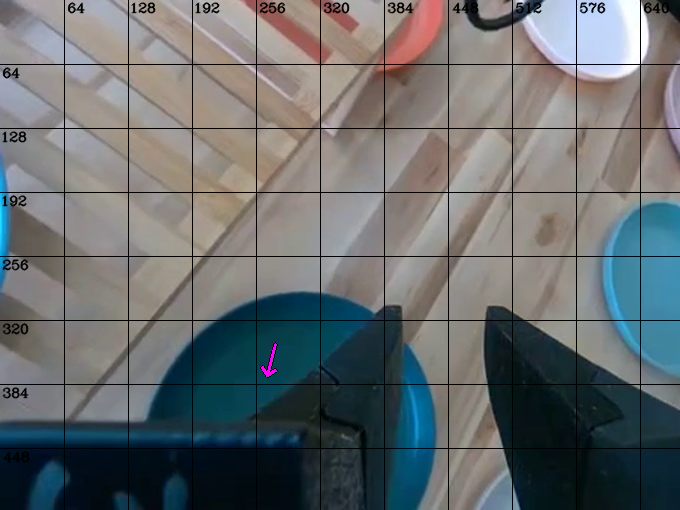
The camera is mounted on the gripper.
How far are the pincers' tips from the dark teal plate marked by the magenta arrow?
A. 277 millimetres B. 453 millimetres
A
